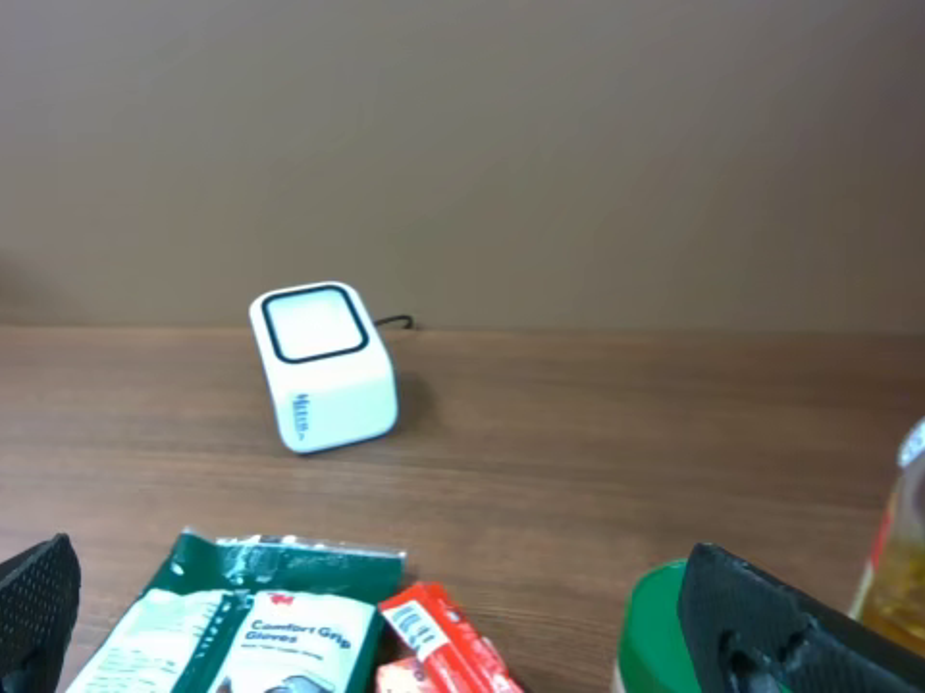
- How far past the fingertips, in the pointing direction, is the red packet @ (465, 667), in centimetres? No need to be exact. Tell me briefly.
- The gripper's remaining advance to be level with the red packet @ (465, 667) is 10 cm.
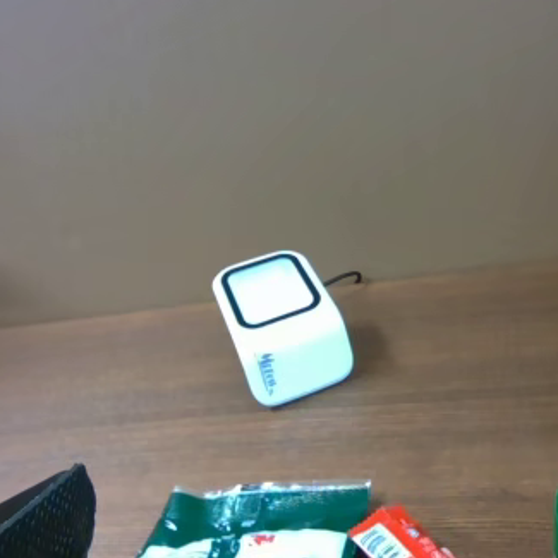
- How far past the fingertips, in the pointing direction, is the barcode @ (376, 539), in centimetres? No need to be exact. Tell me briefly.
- The gripper's remaining advance to be level with the barcode @ (376, 539) is 13 cm.
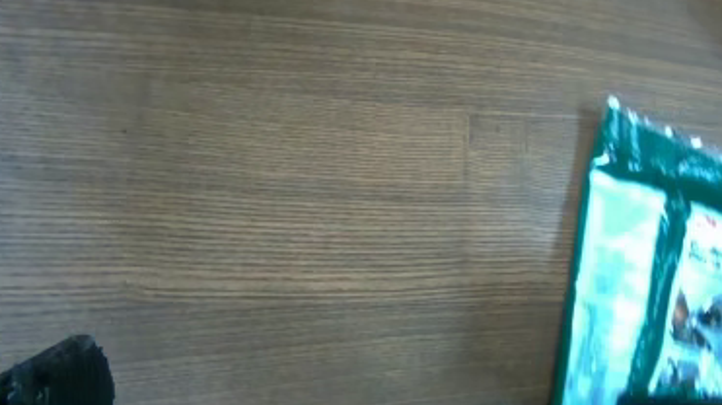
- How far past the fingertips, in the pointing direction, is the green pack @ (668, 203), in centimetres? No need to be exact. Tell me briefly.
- The gripper's remaining advance to be level with the green pack @ (668, 203) is 27 cm.
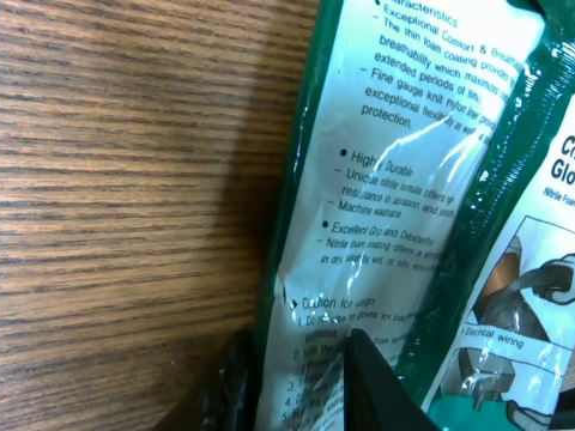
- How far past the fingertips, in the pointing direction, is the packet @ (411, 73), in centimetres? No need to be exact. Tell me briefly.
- The gripper's remaining advance to be level with the packet @ (411, 73) is 2 cm.
